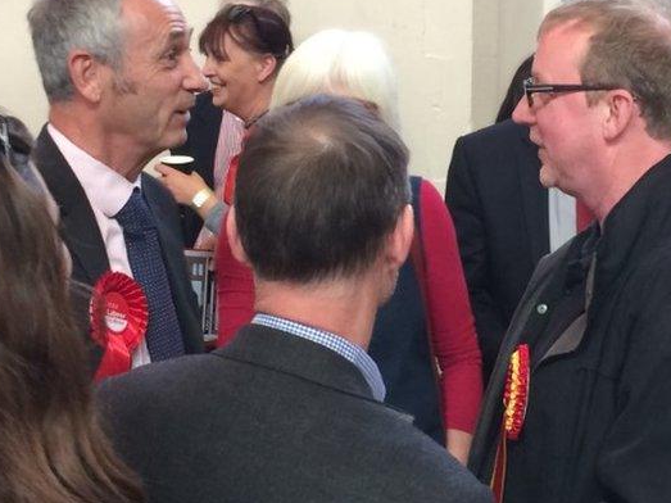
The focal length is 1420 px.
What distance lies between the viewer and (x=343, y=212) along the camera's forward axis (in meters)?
1.49

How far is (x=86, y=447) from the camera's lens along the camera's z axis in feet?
4.06

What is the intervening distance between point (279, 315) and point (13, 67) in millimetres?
3935

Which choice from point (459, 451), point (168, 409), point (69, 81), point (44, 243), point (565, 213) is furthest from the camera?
point (565, 213)

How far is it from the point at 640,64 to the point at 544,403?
50cm

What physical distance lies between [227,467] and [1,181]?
0.38m

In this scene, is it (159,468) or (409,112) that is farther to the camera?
(409,112)

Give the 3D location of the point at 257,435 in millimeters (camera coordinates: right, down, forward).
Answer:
(-78, 183, 1410)

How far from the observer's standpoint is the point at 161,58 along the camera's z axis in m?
2.28

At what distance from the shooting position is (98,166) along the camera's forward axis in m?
2.23

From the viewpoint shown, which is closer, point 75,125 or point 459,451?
point 75,125

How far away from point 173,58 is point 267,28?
5.79 ft

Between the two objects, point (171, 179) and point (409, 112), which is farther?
point (409, 112)

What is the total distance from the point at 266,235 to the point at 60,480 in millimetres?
403

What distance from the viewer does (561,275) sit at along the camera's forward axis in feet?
7.05

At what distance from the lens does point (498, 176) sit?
11.4ft

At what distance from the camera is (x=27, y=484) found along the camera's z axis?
3.87 ft

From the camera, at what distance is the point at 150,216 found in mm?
2318

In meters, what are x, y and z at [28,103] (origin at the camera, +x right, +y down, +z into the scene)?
(-1.14, -0.55, 5.21)

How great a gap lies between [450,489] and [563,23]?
99cm

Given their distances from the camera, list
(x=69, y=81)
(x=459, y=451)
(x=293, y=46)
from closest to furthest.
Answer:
(x=69, y=81) → (x=459, y=451) → (x=293, y=46)

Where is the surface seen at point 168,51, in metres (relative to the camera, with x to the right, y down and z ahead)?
(-0.27, -0.32, 2.29)

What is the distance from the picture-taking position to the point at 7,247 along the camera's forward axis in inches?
47.7
